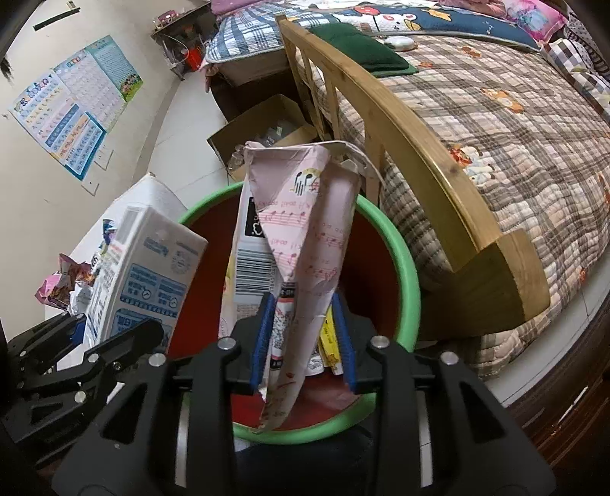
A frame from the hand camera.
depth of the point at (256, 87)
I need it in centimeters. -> approximately 66.3 centimeters
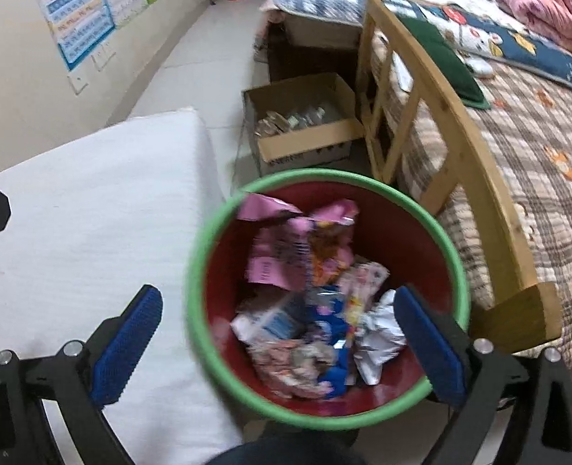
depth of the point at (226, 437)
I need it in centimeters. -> approximately 19.8 centimeters
